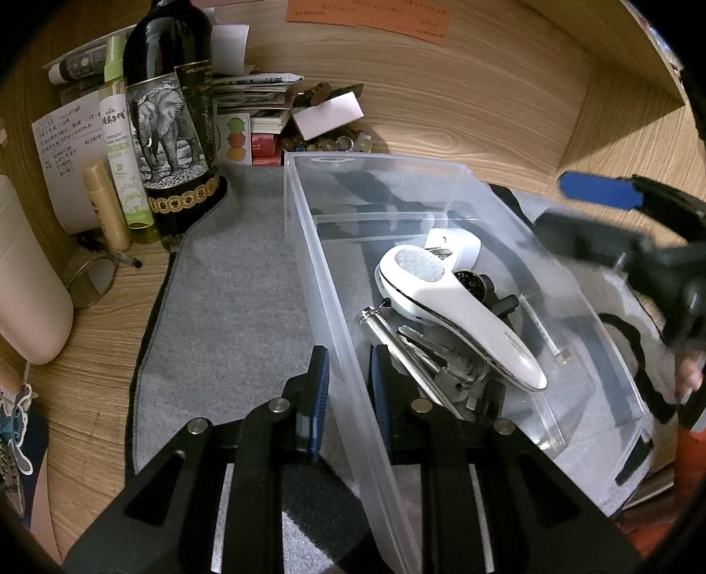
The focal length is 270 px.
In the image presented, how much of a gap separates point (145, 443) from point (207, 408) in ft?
0.16

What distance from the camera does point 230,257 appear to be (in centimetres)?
20.0

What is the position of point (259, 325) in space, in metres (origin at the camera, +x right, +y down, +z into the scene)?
(-0.061, 0.026, 0.170)

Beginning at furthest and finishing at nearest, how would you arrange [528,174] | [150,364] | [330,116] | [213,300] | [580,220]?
[528,174], [330,116], [213,300], [150,364], [580,220]

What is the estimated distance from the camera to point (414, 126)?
0.34m

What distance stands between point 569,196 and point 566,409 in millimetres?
160

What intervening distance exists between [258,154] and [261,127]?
0.03 metres

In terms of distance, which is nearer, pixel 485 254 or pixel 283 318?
pixel 283 318

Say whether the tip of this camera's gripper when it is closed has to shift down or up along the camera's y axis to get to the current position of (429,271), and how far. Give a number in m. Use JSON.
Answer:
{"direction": "up", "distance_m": 0.043}

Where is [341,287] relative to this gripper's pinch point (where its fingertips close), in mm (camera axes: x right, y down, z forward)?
(-8, -33, 69)

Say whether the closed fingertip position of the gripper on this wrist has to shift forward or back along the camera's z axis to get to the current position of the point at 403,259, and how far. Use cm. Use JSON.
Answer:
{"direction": "forward", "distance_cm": 4.4}

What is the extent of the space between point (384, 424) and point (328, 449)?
0.07 meters

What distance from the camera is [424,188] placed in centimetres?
22.8

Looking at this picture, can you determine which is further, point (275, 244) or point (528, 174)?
point (528, 174)

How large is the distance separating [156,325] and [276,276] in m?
0.10

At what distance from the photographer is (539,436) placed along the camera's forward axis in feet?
0.45

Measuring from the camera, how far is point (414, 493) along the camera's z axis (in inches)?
4.45

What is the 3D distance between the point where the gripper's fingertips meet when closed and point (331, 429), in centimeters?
4.5

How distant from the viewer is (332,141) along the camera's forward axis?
0.883 ft

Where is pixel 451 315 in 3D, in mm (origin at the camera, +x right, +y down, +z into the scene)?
(61, 19, 161)

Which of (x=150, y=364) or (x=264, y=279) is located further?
(x=264, y=279)

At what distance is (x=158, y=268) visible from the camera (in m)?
0.20

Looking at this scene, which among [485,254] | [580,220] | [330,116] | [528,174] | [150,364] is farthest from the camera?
[528,174]

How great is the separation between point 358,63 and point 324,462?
1.329ft

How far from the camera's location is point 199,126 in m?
0.15

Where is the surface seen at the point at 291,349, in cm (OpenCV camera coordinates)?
(-3.8, 4.0, 16.3)

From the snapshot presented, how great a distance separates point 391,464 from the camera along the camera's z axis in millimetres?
63
